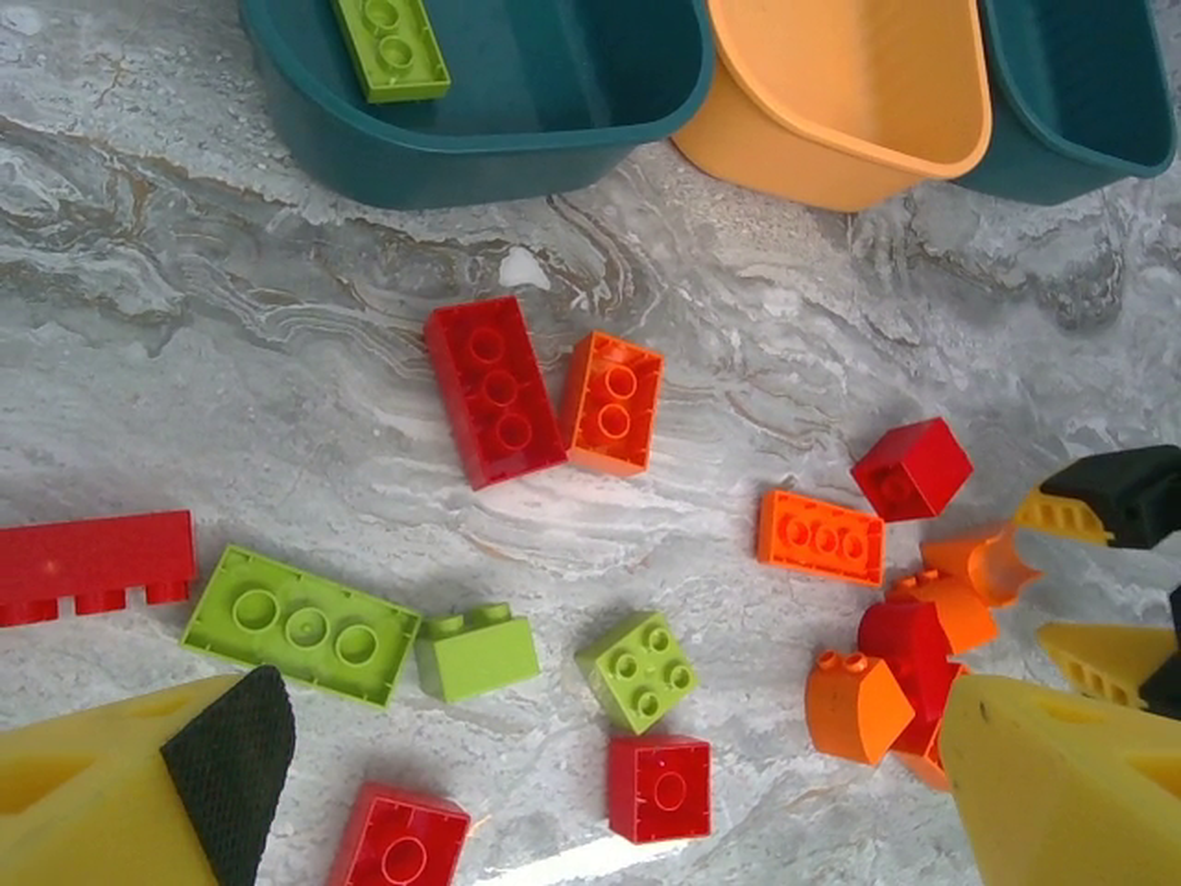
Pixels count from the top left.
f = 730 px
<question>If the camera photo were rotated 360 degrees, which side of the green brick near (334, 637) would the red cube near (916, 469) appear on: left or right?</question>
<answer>Right</answer>
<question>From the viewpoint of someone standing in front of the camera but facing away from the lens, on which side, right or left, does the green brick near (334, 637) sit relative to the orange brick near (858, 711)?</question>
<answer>Left</answer>
